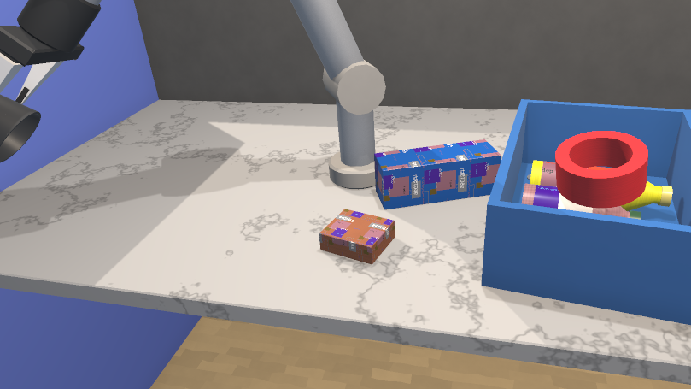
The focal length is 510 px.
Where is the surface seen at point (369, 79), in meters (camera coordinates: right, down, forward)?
(0.038, -0.183, 0.817)

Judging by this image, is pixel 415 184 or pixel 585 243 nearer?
pixel 585 243

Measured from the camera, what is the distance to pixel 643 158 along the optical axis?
0.64 meters

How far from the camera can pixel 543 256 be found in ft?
1.96

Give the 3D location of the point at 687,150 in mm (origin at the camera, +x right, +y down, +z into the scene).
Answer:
(503, -65, 743)

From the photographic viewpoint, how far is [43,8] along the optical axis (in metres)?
0.66

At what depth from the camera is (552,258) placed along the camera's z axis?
1.952 feet

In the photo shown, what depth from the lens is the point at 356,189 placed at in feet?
2.95

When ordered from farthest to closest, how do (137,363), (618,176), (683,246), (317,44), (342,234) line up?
(137,363) → (317,44) → (342,234) → (618,176) → (683,246)

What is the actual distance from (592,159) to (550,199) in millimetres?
91

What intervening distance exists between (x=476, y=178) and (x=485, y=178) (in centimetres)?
1.6

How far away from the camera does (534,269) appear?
0.61 metres

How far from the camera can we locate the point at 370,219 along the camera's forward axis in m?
0.75

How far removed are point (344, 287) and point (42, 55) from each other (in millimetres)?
486

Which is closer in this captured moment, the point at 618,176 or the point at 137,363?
the point at 618,176

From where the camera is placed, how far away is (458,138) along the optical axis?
106.4 cm

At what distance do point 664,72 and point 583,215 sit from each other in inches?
27.69

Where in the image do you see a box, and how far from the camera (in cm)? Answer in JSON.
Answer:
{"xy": [436, 173], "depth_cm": 81.4}
